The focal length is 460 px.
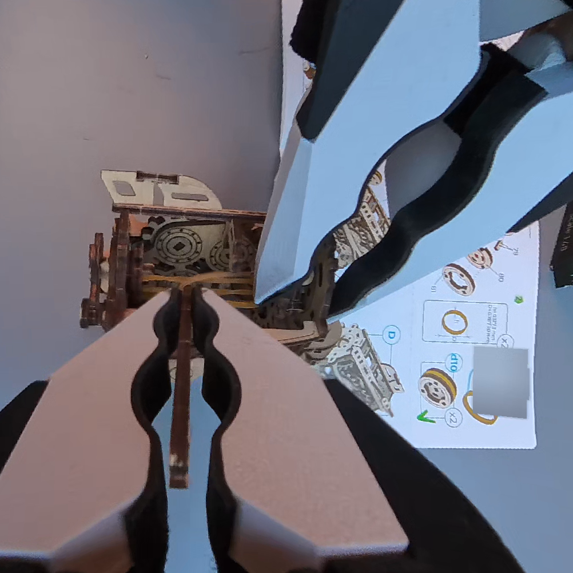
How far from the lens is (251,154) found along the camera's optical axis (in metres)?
0.248

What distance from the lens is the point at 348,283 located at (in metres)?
0.170

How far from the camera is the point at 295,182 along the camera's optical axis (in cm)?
13.3

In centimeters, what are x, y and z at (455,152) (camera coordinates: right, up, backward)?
(4.8, 3.9, -15.9)

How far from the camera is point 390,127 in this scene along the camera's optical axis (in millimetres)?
126

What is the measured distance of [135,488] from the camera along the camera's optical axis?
0.066 metres

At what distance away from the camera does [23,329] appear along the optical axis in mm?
194

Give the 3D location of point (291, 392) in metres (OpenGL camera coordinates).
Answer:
(0.000, -0.022, -0.093)

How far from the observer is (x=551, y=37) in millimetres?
142

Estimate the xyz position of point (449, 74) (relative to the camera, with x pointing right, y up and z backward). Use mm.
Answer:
(35, 47, -121)

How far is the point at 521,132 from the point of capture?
135mm

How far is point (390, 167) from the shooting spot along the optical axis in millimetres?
187
